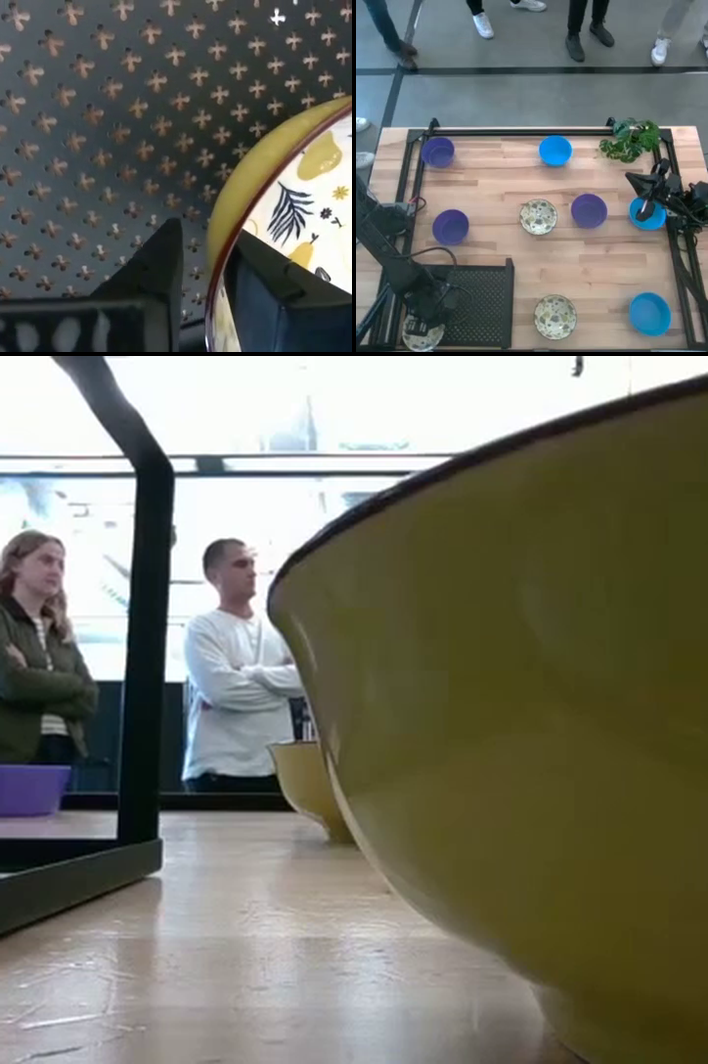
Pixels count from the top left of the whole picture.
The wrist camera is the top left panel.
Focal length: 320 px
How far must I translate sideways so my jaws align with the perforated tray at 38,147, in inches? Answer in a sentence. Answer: In the left-right direction, the perforated tray at 38,147 is displaced from the claw by 2 inches left.
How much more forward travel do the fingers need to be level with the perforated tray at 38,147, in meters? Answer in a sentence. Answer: Along the tool axis, the perforated tray at 38,147 sits beyond the tool tip by 0.01 meters.
